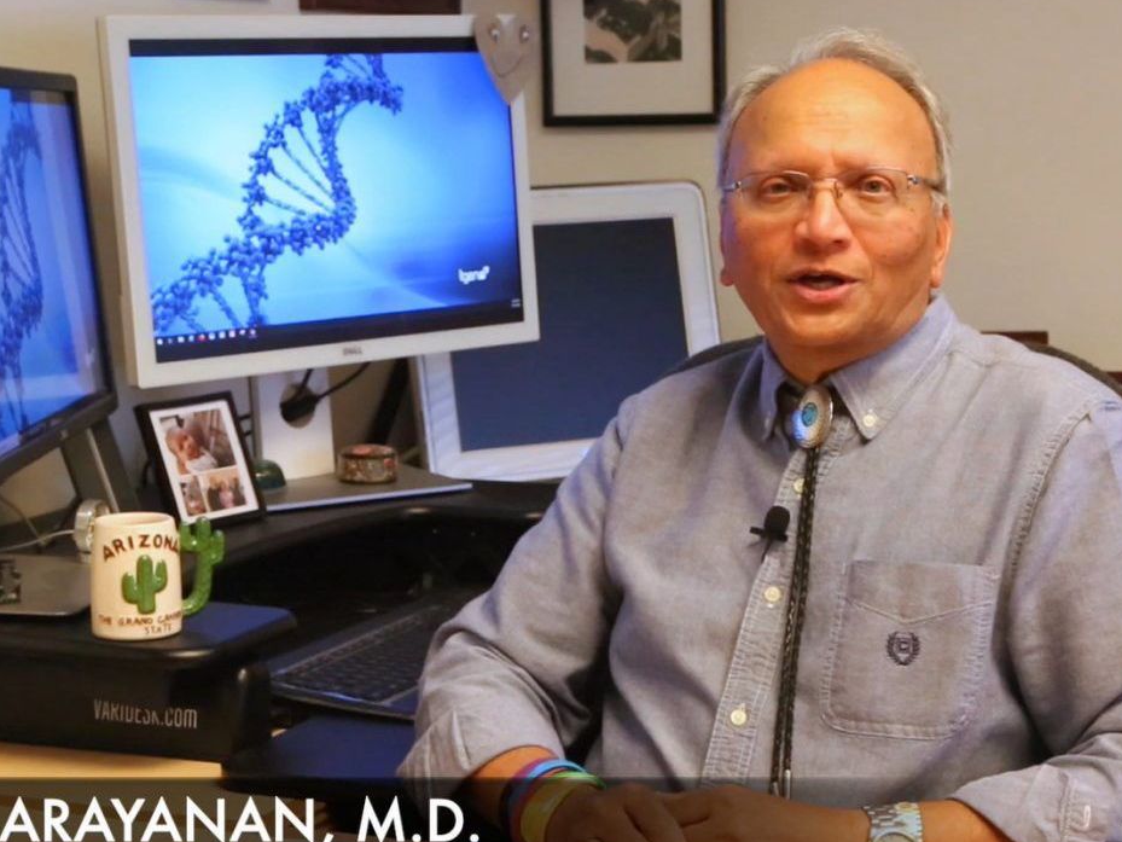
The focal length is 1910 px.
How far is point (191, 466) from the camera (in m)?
2.23
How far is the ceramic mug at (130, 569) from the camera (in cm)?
167.4
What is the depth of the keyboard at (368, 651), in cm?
190.6
